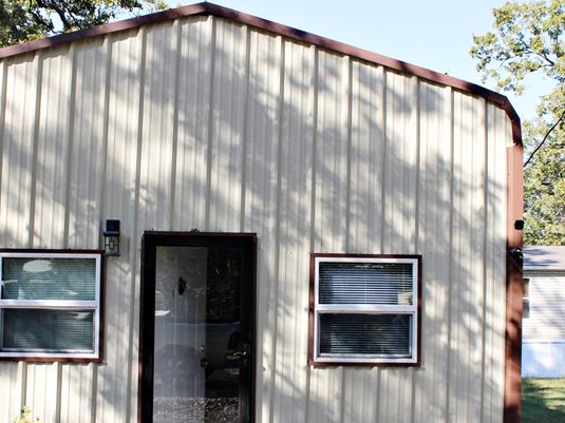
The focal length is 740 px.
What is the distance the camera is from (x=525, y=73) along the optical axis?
26983mm

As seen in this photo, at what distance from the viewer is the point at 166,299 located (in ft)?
20.9

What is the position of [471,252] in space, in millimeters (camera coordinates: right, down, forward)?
(1610, 359, 6520)

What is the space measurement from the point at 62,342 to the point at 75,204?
1.19 meters

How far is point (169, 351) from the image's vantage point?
6350 mm

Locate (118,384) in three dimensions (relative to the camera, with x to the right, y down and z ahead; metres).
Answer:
(-1.37, 1.45, 6.08)

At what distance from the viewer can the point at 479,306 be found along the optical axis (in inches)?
254

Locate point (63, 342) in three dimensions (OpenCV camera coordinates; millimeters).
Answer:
(-1857, 1111, 6148)

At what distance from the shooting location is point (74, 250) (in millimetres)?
6204

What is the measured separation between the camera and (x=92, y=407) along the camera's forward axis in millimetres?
6043

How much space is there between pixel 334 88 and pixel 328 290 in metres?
1.76

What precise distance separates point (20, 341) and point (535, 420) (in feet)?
28.2

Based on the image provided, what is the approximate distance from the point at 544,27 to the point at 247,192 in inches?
907

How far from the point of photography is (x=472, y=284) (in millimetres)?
6479

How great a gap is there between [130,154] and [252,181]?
1081 mm

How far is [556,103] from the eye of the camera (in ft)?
87.7

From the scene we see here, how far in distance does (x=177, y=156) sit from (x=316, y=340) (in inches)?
77.2

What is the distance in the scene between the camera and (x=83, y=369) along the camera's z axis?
6.09 meters
